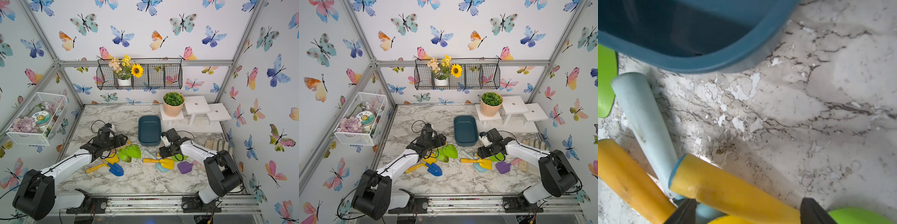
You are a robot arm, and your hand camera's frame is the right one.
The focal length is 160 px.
In terms of distance to the camera, between pixel (645, 5) and the yellow handle at pixel (733, 197) the larger belongs to pixel (645, 5).
Looking through the camera, pixel (775, 121) is about 12.4 centimeters away.
The range from the camera to pixel (792, 70) is 12.0 centimeters.
The scene depth at pixel (866, 38) is 11.1 centimeters.
In this image, the depth of pixel (783, 215) is roughly 11.3 centimeters.
